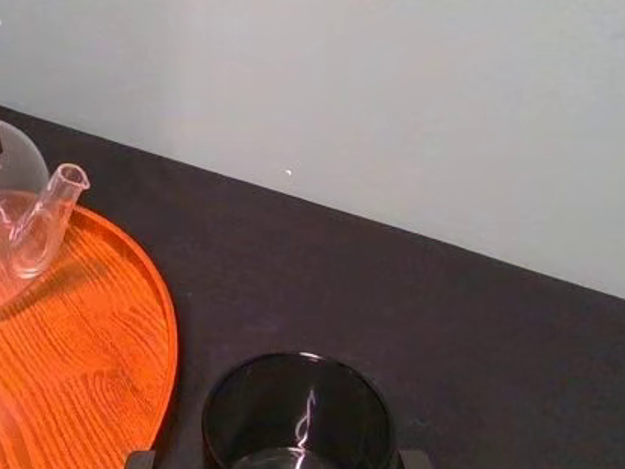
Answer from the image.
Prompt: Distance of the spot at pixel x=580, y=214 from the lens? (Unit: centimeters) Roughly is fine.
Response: About 38 cm

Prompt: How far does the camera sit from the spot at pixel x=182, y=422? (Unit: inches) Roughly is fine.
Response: About 10 in

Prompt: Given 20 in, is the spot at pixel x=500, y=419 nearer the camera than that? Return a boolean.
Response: True

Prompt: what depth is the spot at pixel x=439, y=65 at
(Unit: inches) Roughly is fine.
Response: About 15 in

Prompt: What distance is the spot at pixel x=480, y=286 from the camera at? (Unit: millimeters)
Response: About 378 mm

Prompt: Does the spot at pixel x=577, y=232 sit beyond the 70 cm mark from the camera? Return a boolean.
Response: False

